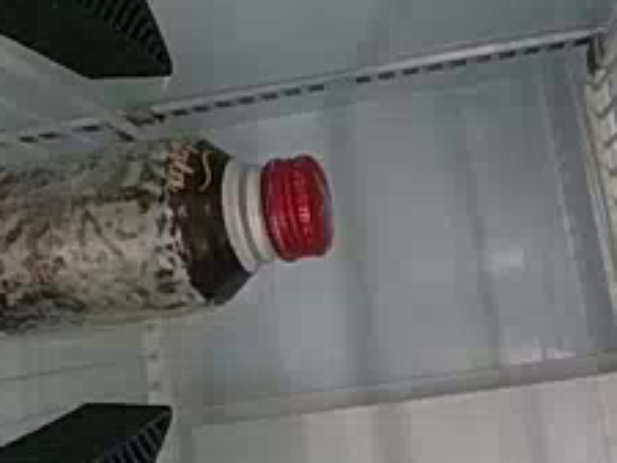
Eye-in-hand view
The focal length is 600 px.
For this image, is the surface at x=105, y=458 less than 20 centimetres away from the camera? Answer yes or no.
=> yes
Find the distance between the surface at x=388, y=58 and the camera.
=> roughly 32.9 centimetres
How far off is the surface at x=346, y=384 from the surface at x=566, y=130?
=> roughly 20.6 centimetres
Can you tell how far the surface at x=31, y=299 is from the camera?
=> roughly 21.7 centimetres
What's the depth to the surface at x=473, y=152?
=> roughly 36.0 centimetres
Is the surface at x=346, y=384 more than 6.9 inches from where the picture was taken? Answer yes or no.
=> yes
